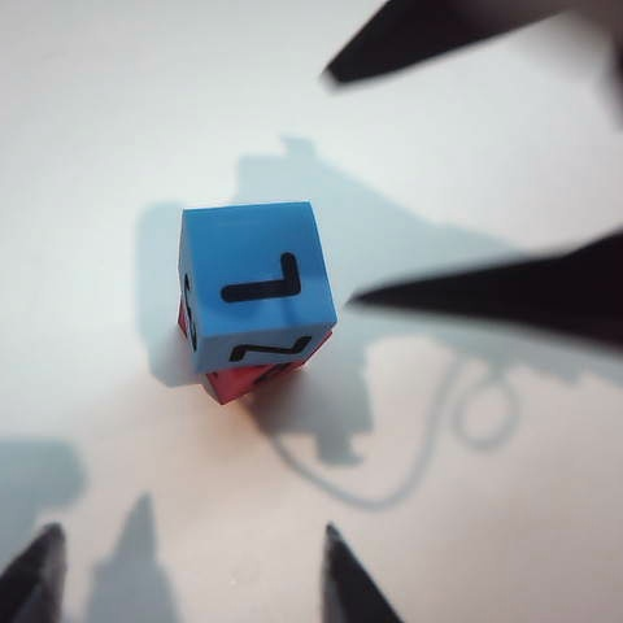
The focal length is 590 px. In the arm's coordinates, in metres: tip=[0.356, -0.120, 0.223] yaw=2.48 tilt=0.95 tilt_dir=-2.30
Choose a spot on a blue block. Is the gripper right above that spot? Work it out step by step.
Blue block: pixel (257, 304)
Going straight down, the gripper lands at: (179, 574)
Error right in the image ≈ 0.020 m
Error up in the image ≈ 0.087 m
Image right, in the arm's axes = (cos(yaw), sin(yaw)) = (cos(2.48), sin(2.48)) = (-0.789, 0.614)
Image up, in the arm's axes = (-sin(yaw), cos(yaw)) = (-0.614, -0.789)
Move = error right · image right + error up · image up = 0.020 · (-0.789, 0.614) + 0.087 · (-0.614, -0.789) = (-0.069, -0.056) m
Target = tip + move = (0.356, -0.120) + (-0.069, -0.056) = (0.287, -0.176) m
Length of the move = √((-0.069)² + (-0.056)²) = 0.089 m
Lined up (within 0.02 m)? 0.089 ≥ 0.02, so no
